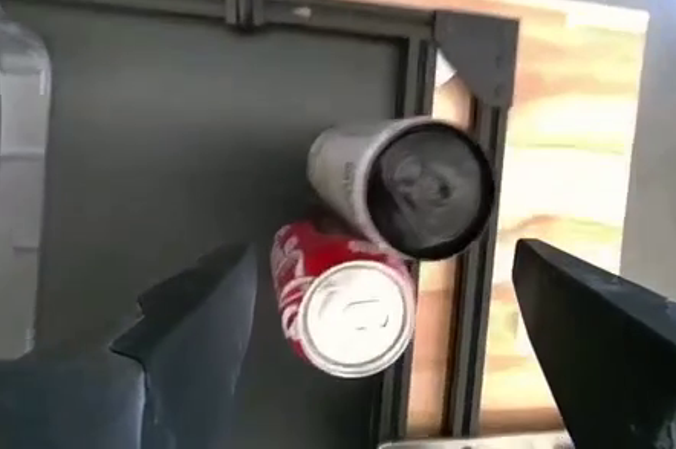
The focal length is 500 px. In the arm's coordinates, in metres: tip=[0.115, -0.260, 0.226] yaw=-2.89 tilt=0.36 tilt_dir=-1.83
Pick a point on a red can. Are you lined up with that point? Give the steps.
Red can: pixel (346, 300)
Spot straight below the gripper: (290, 191)
Offset right in the image: about 0.013 m
Offset up in the image: about -0.039 m
Image right, in the arm's axes = (cos(yaw), sin(yaw)) = (cos(-2.89), sin(-2.89)) = (-0.969, -0.249)
Image up, in the arm's axes = (-sin(yaw), cos(yaw)) = (0.249, -0.969)
Move = offset right * image right + offset up * image up = 0.013 * (-0.969, -0.249) + (-0.039) * (0.249, -0.969) = (-0.022, 0.035) m
New position = tip + move = (0.115, -0.260) + (-0.022, 0.035) = (0.093, -0.225) m
Distance to move = sqrt((-0.022)^2 + 0.035^2) = 0.041 m
Lined up (within 0.02 m)? 0.041 >= 0.02, so no
